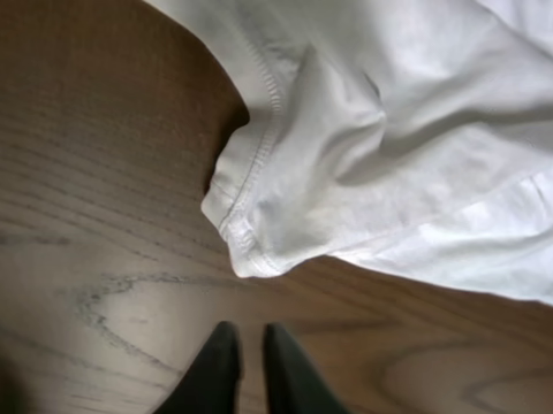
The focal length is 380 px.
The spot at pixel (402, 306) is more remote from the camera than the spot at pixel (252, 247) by 78 mm.
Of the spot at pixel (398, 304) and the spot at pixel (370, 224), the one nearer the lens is the spot at pixel (370, 224).
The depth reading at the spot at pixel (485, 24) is 225 mm.
